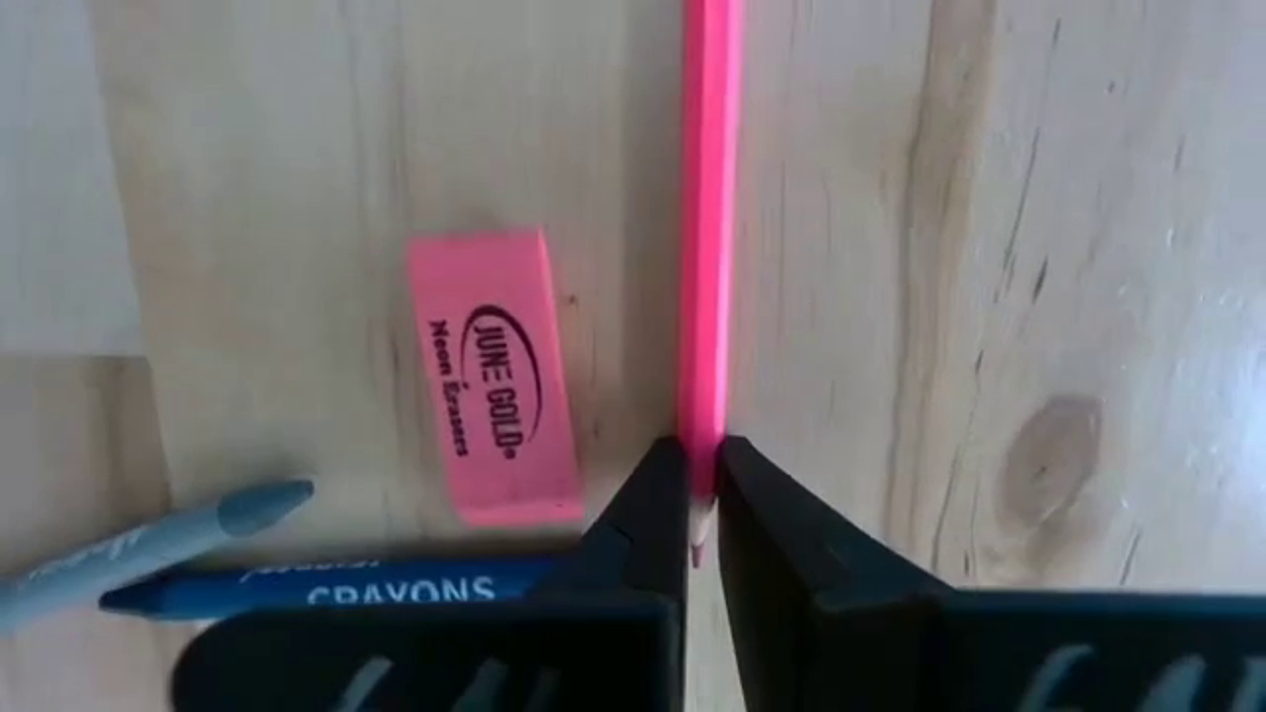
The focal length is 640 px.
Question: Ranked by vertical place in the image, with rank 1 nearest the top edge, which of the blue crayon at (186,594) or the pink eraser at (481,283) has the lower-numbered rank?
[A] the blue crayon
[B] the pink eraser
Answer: B

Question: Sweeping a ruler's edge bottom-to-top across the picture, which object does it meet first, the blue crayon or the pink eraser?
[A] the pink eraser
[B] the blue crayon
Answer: B

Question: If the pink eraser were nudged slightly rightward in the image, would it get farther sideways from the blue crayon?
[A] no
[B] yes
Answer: B

